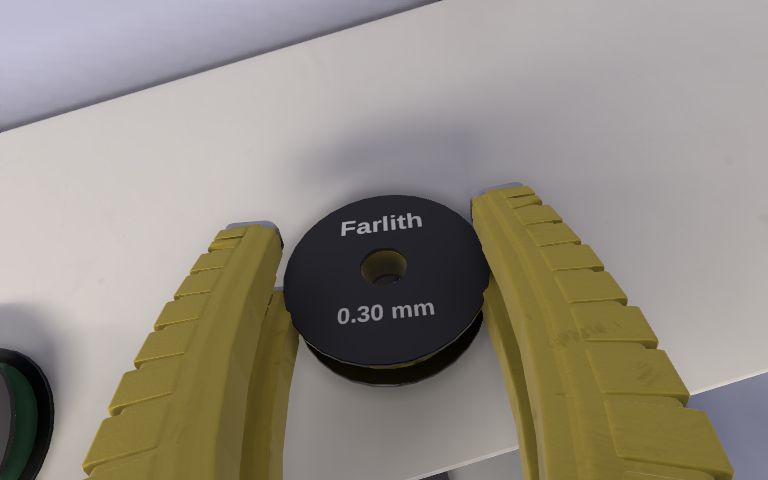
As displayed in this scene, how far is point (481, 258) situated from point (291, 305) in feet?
0.240

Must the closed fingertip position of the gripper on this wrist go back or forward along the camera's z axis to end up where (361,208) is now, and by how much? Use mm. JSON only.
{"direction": "forward", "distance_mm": 27}

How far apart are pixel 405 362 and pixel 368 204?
7.5 cm

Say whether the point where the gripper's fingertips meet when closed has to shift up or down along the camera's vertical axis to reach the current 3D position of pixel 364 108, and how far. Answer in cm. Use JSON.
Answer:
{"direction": "up", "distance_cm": 8.1}

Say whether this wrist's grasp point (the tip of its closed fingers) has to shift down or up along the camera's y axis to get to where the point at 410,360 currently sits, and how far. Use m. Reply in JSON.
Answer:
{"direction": "down", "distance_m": 0.031}

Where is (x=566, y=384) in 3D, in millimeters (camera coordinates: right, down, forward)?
(32, 25, 68)

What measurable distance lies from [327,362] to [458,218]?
7.7cm

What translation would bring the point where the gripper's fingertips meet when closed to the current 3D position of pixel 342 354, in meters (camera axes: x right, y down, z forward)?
(-0.013, 0.030, -0.017)

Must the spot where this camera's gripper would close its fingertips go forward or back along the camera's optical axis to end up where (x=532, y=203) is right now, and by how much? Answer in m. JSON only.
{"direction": "back", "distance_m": 0.026}

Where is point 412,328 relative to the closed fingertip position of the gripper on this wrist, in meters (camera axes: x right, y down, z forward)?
(0.011, 0.022, -0.015)

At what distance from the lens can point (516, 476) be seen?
68.5cm

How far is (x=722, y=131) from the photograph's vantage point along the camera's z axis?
0.630 feet

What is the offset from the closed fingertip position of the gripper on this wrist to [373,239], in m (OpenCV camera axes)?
(-0.003, -0.008, 0.014)

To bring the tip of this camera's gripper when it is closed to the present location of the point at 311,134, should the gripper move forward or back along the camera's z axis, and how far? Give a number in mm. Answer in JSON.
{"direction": "forward", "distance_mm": 66}

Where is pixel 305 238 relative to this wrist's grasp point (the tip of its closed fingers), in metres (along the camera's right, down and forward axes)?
(-0.032, -0.009, 0.019)

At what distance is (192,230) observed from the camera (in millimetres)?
201

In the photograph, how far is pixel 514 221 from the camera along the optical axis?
0.374 feet

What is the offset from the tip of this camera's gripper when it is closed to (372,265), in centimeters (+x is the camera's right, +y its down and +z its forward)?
(-0.4, 0.3, 1.6)

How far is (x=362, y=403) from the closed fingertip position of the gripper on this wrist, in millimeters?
66

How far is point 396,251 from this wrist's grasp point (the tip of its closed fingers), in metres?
0.012
